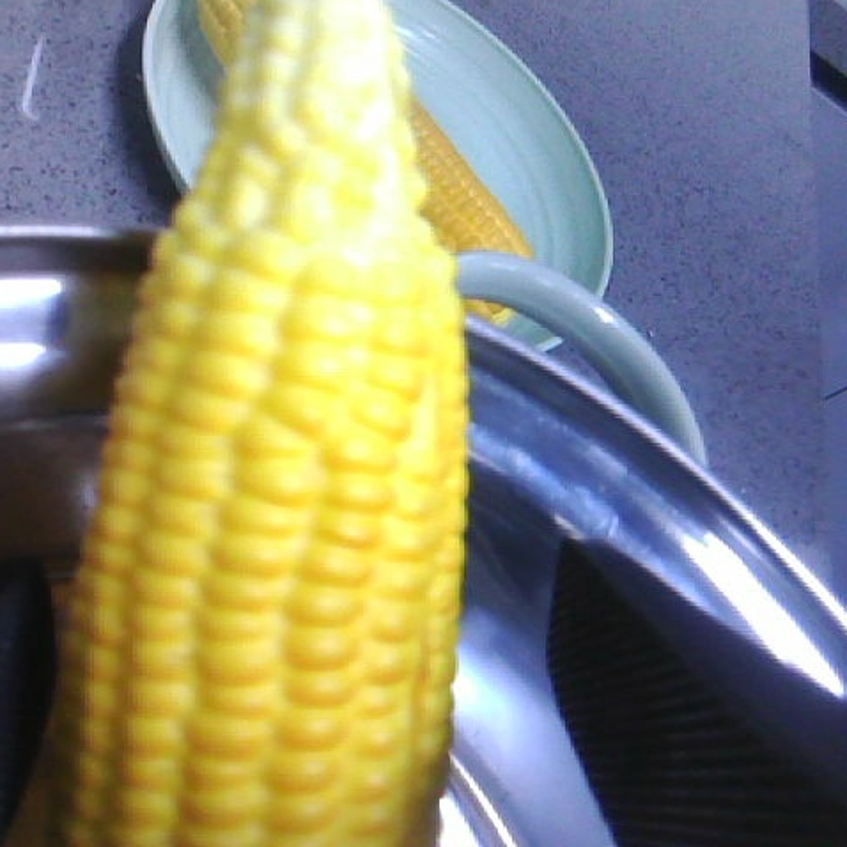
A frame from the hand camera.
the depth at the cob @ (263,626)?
9 centimeters
